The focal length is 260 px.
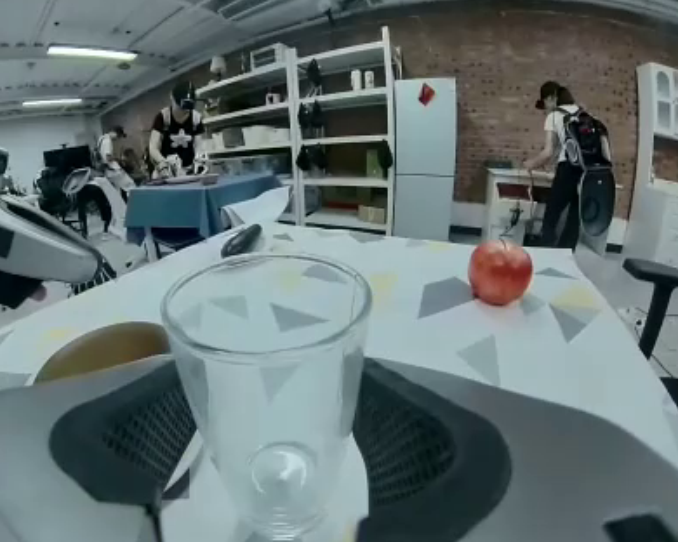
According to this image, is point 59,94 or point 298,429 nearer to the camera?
point 298,429

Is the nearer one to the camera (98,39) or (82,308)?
(82,308)

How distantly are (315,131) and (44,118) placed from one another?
6.702 m

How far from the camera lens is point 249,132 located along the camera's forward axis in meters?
2.664

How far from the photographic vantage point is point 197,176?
56.96 inches

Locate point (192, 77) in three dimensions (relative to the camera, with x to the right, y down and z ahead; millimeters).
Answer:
(-2392, -3316, 3301)

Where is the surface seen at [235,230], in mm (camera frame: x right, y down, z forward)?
(-250, -97, 604)

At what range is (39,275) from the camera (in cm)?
10.1

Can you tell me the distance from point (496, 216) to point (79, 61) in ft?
21.179

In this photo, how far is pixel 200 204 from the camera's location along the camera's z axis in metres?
1.094

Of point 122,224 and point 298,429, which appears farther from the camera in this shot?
point 122,224

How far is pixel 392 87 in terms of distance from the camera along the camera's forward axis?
1.985 metres

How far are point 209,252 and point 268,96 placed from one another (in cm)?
294.5

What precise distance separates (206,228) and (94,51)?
3626mm

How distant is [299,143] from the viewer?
2.513 metres

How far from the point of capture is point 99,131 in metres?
4.453

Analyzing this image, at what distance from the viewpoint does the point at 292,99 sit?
231.5cm
